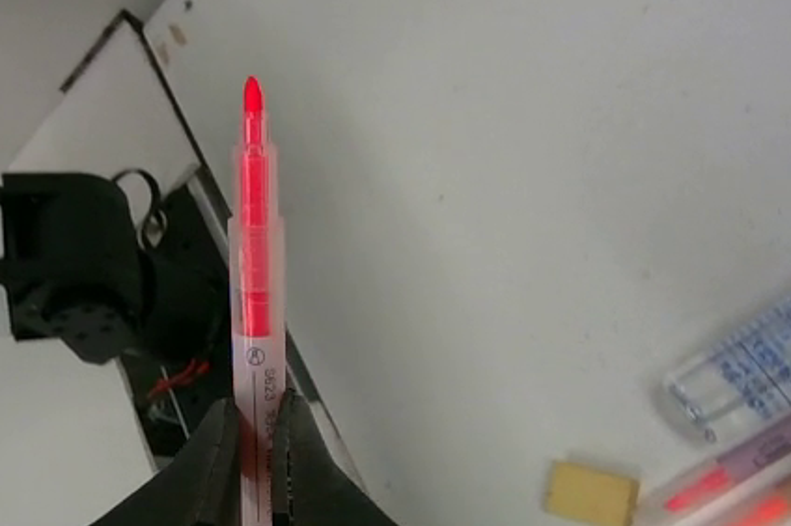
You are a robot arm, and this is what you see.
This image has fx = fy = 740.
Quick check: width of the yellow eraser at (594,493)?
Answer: About 2.3cm
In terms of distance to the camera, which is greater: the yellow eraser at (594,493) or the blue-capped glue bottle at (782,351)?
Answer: The yellow eraser
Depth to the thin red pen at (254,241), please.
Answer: About 13.5cm
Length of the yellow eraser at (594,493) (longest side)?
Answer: About 3.6cm
